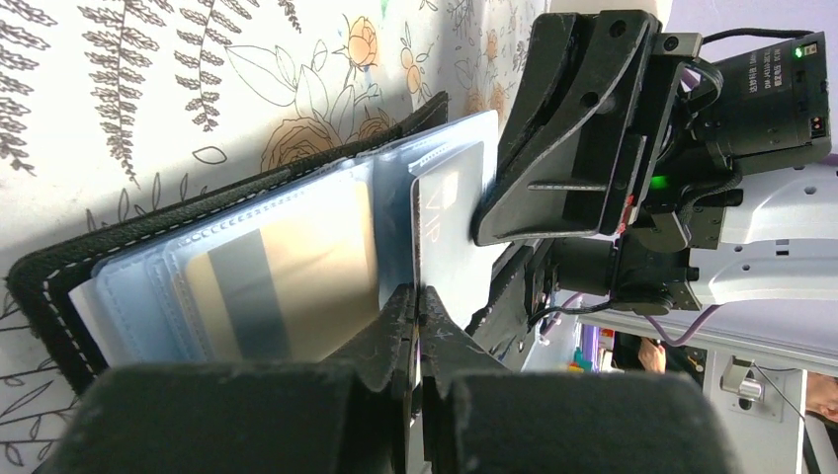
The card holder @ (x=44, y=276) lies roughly 99 millimeters from the fingertips.
